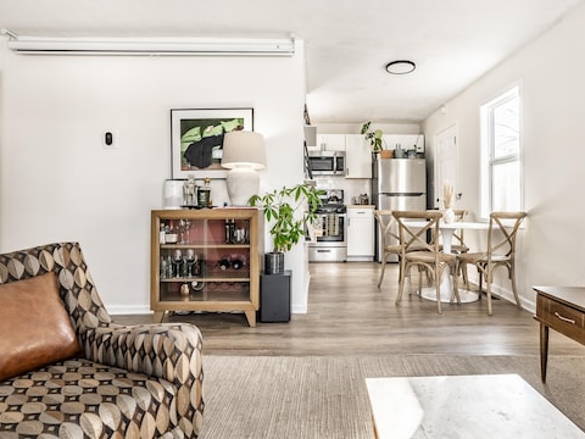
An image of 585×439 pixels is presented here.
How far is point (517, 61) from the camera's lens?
12.6ft

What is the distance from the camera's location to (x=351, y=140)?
706 centimetres

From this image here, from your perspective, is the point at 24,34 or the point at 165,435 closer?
the point at 165,435

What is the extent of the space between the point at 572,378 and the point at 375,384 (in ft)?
4.85

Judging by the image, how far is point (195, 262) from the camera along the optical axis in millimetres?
3401

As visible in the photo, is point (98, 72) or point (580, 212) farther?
point (98, 72)

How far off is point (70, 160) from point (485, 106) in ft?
14.9

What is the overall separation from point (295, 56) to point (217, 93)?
0.80 meters

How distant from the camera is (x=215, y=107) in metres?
3.65

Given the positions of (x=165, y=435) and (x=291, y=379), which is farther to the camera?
(x=291, y=379)

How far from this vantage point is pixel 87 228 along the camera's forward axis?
146 inches

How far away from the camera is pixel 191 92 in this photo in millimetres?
3671

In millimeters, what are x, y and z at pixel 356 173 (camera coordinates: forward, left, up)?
(7110, -1188, 839)

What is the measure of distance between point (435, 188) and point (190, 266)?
4622 mm

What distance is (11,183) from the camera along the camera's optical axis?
12.1 feet

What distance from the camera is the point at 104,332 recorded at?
1.53 meters

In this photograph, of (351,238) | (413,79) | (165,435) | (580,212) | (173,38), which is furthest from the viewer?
(351,238)

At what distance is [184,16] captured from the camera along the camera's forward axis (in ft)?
10.5

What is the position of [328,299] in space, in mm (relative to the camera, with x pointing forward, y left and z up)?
(4135, -390, -853)

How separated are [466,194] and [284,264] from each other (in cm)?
294

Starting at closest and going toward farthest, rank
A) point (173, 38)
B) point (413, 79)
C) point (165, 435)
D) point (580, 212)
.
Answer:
point (165, 435) < point (580, 212) < point (173, 38) < point (413, 79)

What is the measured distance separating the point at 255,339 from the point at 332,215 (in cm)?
435

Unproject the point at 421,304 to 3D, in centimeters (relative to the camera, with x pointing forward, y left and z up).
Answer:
(385, -130, -85)
